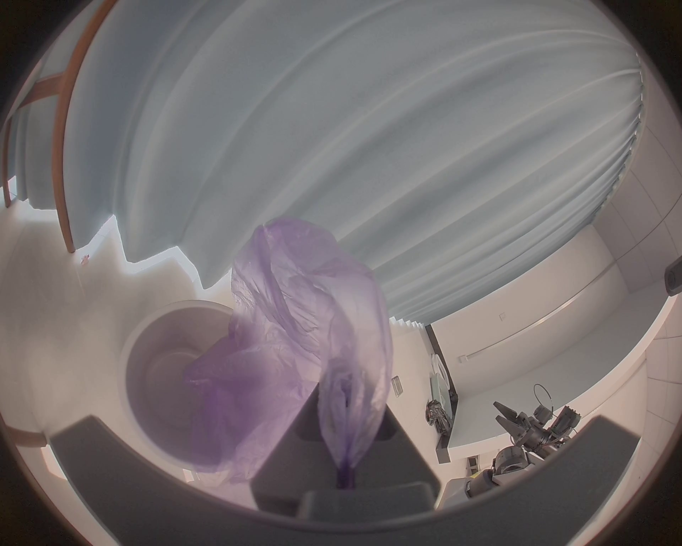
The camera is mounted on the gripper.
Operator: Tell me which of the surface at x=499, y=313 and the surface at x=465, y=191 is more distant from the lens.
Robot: the surface at x=499, y=313
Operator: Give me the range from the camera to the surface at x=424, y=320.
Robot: 1.80 m
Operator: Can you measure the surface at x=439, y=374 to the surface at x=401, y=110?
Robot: 1.99 m
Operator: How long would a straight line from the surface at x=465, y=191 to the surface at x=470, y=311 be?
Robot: 1.94 m
